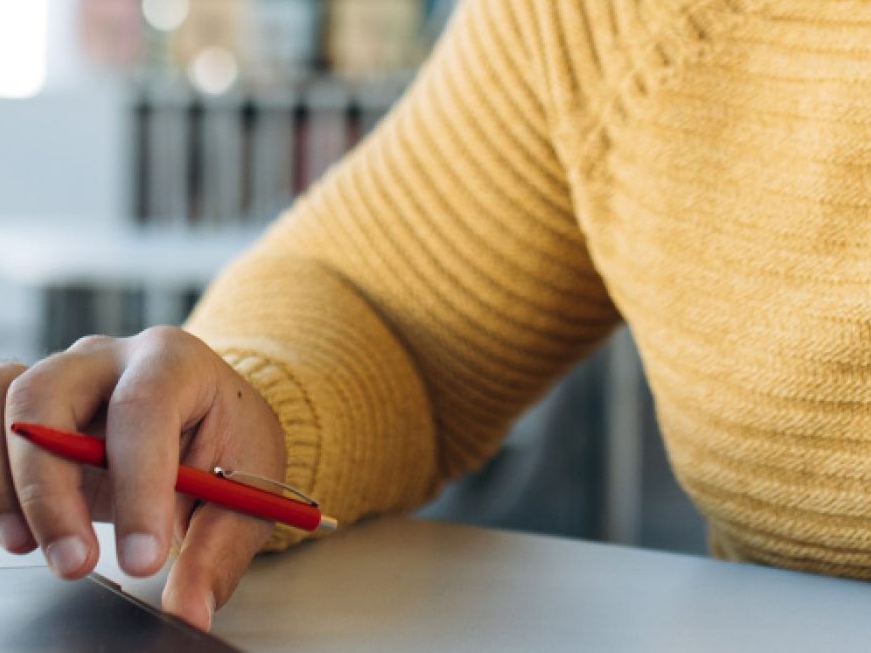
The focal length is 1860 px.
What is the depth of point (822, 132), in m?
0.84
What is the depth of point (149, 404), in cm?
67.5
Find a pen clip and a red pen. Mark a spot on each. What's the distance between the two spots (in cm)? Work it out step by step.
Pen clip: pixel (264, 485), depth ≈ 75.9 cm
Red pen: pixel (192, 480), depth ≈ 69.5 cm
Offset across the image ≈ 2.5 cm
Depth offset = 75.9 − 69.5 = 6.4 cm
Straight-line distance = √(offset across the image² + depth offset²) = √(2.5² + 6.4²) = 6.9 cm
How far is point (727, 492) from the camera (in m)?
0.86
